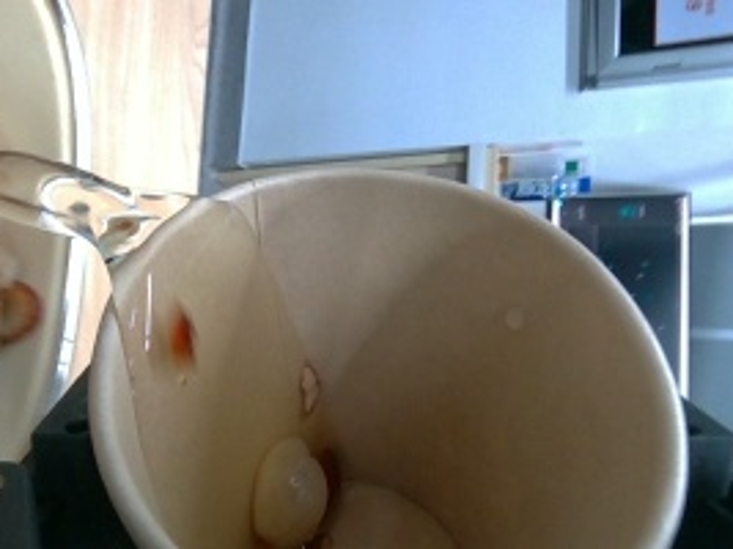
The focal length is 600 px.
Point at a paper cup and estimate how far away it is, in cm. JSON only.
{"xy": [484, 371], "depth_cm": 10.5}
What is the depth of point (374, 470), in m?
0.146
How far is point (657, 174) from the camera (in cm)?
144.3
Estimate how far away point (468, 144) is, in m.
1.378
